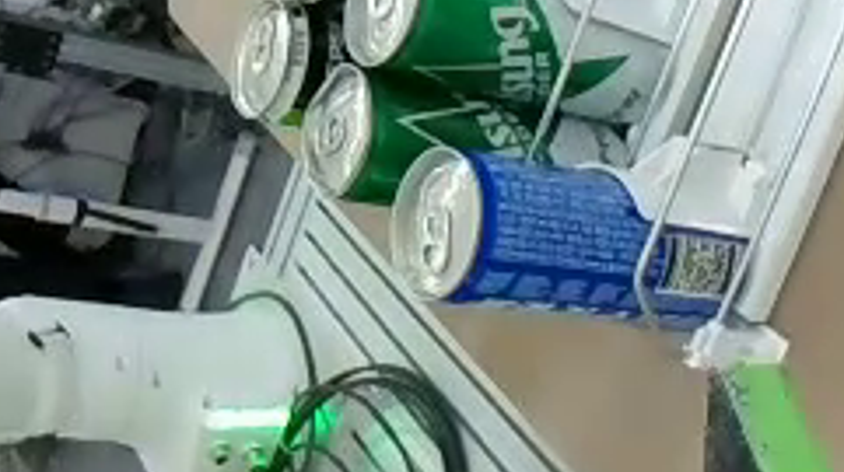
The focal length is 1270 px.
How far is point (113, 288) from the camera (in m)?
3.19
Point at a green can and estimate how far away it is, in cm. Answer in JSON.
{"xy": [365, 127], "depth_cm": 47.2}
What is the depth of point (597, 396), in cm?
55.0
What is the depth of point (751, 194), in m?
0.47
